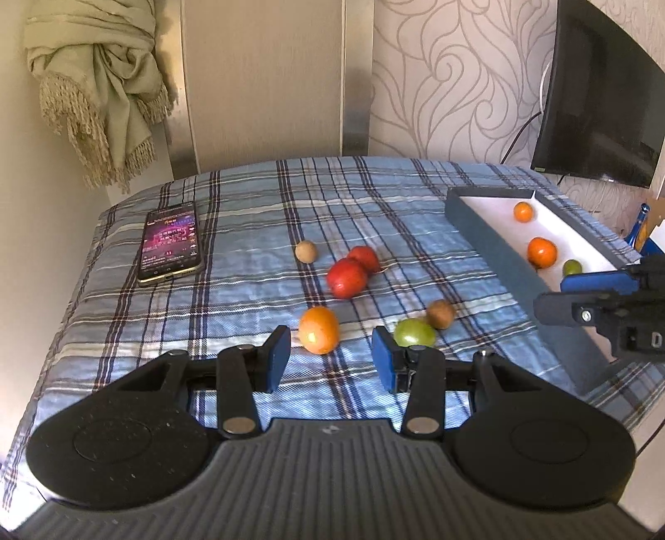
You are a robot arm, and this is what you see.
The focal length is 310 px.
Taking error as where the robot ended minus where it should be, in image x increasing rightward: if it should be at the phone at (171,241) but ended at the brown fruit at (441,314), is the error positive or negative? positive
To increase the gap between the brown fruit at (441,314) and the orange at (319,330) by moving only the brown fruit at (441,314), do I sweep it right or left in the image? right
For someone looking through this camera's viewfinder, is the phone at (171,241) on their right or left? left
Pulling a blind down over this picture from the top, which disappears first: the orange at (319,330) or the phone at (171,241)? the phone
